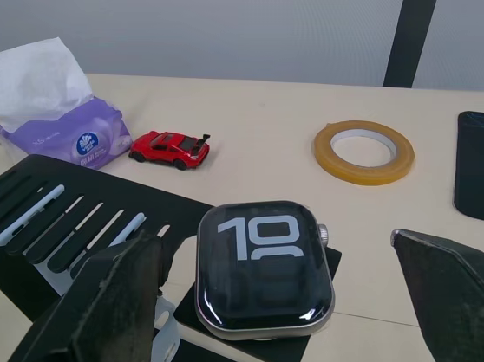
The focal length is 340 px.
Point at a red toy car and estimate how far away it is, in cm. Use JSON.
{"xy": [168, 148], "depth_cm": 39.6}
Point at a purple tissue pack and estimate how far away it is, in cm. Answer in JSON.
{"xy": [55, 130], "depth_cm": 35.8}
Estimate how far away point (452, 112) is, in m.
0.471
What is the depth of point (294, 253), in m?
0.102
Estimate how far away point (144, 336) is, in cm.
8.0
